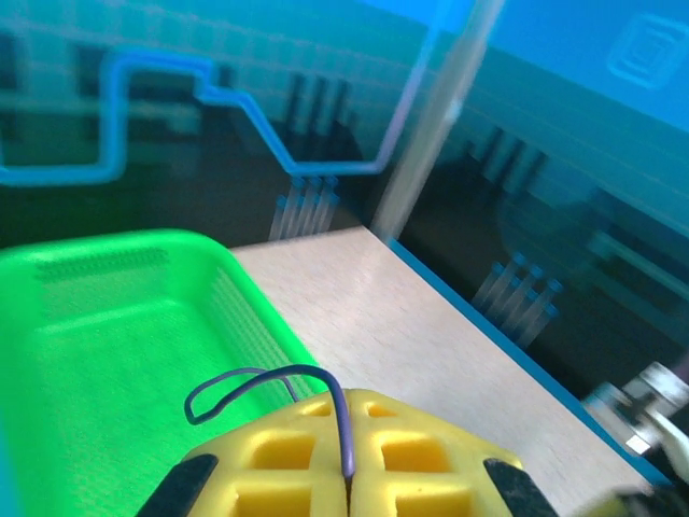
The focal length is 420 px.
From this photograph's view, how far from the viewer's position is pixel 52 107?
0.42m

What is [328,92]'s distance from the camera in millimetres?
626

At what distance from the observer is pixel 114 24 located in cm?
41.0

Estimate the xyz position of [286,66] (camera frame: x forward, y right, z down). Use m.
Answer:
(0.557, -0.077, -0.256)

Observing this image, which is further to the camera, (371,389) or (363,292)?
(363,292)

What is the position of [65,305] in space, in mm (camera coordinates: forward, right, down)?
(469, -316, 54)

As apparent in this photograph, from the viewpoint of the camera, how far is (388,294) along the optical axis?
2.431 feet

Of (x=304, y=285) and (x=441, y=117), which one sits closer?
(x=304, y=285)

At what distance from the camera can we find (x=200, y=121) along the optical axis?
1.731 feet

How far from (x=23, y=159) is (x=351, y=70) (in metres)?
0.43

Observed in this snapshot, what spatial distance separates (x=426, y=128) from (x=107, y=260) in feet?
1.93

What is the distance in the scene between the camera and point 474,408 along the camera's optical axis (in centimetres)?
58.9

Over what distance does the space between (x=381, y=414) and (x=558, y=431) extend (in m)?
0.65

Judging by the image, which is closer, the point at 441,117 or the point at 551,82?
the point at 551,82

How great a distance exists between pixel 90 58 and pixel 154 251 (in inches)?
8.49

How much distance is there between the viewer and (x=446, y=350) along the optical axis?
2.198ft

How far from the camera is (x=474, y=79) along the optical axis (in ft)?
2.41

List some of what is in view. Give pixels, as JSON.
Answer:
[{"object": "dark cable", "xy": [259, 377]}]
